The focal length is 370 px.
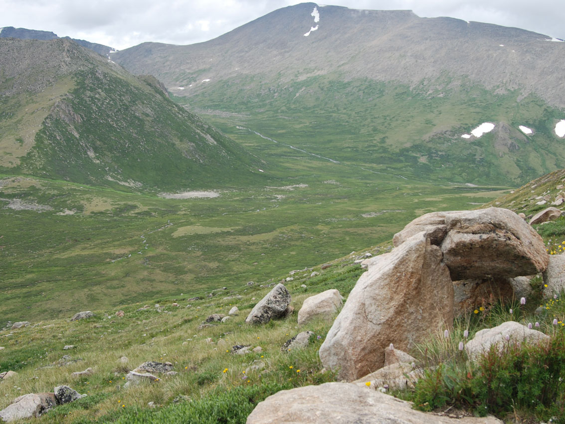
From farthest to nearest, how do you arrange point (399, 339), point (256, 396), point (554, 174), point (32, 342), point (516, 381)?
1. point (554, 174)
2. point (32, 342)
3. point (399, 339)
4. point (256, 396)
5. point (516, 381)

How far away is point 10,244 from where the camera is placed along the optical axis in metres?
75.8

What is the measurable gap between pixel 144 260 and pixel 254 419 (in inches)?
2706

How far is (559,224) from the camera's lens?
21924mm

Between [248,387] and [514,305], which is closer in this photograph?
[248,387]

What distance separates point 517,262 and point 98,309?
161 ft

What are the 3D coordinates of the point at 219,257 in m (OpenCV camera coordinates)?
(-12.26, 8.80, 72.68)

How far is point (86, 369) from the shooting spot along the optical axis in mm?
18021

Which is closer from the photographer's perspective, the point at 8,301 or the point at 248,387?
the point at 248,387

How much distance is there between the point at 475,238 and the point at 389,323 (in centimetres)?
352

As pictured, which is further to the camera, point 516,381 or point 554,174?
point 554,174

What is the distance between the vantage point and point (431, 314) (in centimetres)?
1004

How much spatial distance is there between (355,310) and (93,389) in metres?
11.4

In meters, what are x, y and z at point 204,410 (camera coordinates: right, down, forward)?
(-1.61, 4.10, 7.76)

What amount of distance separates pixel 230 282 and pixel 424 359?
171 ft

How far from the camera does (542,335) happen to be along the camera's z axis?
21.8ft

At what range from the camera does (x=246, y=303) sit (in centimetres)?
3088

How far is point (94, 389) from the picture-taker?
1469cm

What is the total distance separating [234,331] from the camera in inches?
791

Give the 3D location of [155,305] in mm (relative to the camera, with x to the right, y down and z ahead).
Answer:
(-14109, 10355, 41729)

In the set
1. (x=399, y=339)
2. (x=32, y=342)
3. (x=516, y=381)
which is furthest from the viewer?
(x=32, y=342)

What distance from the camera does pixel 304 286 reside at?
30.3 metres

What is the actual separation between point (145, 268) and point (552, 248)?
6191 centimetres
